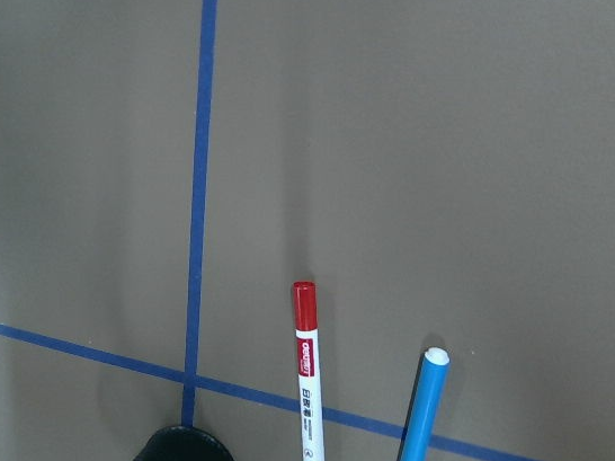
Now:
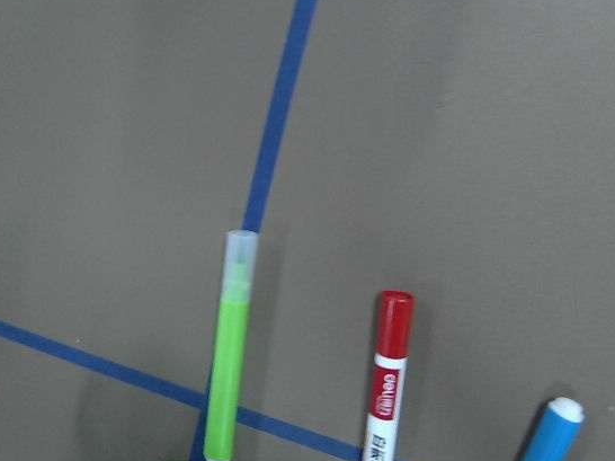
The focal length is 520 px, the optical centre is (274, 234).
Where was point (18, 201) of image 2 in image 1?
[109, 188]
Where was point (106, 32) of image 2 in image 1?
[182, 42]
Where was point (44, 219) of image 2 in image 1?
[131, 203]
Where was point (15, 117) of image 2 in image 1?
[105, 117]
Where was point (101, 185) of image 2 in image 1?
[180, 173]
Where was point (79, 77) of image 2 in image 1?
[160, 81]
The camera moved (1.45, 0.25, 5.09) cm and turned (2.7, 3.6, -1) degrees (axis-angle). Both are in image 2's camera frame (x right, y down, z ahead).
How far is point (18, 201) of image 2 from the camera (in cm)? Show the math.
In image 1: (109, 188)
Lens distortion: small
With the camera's turn undone = (109, 188) rotated by (-2.7, -3.6, 1) degrees = (73, 209)
Shift in x = 73 - 18 = 55 px
Pixels from centre = 73 - 274 = -201 px
Depth = (focal length * move right - pixels from centre * move ahead) / shift = (520 * 1.45 - (-201) * 5.09) / 55 = (754 - (-1023.09)) / 55 = 1777.09 / 55 = 32.3 cm
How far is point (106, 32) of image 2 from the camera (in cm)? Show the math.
In image 1: (182, 42)
Lens distortion: small
With the camera's turn undone = (182, 42) rotated by (-2.7, -3.6, 1) degrees = (153, 65)
Shift in x = 153 - 106 = 47 px
Pixels from centre = 153 - 274 = -121 px
Depth = (focal length * move right - pixels from centre * move ahead) / shift = (520 * 1.45 - (-121) * 5.09) / 47 = (754 - (-615.89)) / 47 = 1369.89 / 47 = 29.1 cm
